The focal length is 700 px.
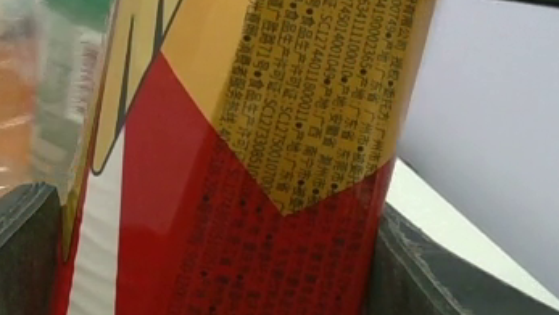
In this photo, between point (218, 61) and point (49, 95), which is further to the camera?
point (49, 95)

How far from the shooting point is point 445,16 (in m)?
0.871

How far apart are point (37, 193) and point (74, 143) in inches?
3.94

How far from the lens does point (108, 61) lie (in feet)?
0.358

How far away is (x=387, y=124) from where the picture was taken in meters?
0.111

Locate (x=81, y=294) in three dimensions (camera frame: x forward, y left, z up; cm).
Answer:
(11.0, 3.2, -2.2)

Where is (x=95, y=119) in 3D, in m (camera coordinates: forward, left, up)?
(0.110, 0.029, 0.006)

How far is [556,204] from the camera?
0.763 metres

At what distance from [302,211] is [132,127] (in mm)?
29

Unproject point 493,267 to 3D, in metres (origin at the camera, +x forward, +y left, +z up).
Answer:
(0.719, -0.211, -0.109)

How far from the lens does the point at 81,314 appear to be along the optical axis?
0.110 meters

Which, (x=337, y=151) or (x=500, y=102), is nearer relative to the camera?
(x=337, y=151)

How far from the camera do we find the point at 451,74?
0.873 m

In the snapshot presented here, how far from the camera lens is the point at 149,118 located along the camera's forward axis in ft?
0.345

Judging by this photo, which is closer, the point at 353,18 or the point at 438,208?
the point at 353,18

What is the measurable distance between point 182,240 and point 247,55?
0.029 metres

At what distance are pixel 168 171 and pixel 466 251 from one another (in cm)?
66.6

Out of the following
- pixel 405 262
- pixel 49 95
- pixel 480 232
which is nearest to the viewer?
pixel 405 262

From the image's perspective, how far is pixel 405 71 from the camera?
11.1cm

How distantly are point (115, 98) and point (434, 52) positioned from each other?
2.710 ft

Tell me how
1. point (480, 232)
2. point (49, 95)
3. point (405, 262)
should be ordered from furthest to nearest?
point (480, 232)
point (49, 95)
point (405, 262)

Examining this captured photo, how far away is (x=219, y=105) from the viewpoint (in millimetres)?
104
